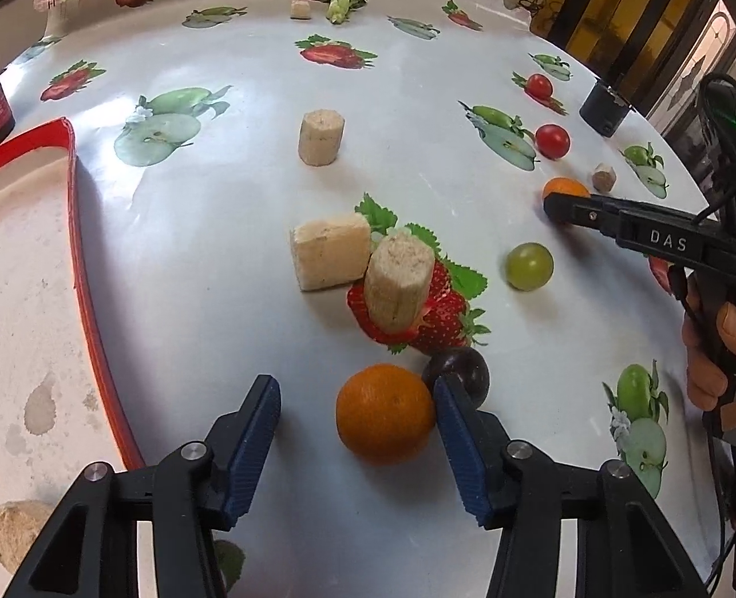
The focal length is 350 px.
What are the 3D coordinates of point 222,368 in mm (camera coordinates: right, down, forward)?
(-57, 28, 128)

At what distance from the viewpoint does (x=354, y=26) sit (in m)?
0.330

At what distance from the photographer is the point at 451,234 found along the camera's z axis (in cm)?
19.0

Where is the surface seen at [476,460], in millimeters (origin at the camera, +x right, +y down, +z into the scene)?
(26, 39, 75)

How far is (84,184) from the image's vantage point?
15.1cm

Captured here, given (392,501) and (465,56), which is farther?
(465,56)

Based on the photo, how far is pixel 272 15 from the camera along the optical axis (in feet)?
1.038

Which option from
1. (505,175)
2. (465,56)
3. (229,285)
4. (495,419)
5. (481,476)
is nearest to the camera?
(481,476)

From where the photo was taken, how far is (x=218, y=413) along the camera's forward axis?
120 millimetres

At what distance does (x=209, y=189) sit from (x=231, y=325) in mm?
80

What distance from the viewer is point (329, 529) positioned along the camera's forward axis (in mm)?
109

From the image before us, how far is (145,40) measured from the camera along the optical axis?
0.813ft

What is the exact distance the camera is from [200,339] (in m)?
0.131

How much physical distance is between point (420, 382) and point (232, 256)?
0.100m

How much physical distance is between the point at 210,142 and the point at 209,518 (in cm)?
20.0

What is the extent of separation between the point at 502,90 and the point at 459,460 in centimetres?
38.2

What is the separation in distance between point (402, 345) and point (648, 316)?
0.208m

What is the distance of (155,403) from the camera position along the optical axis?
4.51 inches

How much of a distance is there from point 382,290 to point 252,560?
11.4 cm

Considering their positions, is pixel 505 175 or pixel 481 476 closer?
pixel 481 476

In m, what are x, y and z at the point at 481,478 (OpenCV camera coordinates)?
(0.026, 0.041, 0.071)

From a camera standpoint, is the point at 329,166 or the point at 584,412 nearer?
the point at 584,412

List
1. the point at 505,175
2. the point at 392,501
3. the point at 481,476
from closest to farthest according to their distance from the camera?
the point at 481,476 < the point at 392,501 < the point at 505,175
